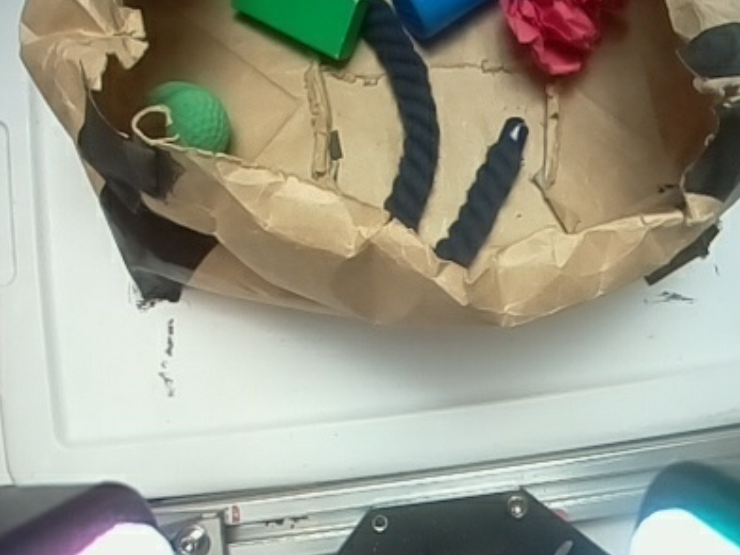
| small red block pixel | not in this picture |
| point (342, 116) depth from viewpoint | 0.309 meters |
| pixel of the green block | (301, 0) |
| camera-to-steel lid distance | not in frame |
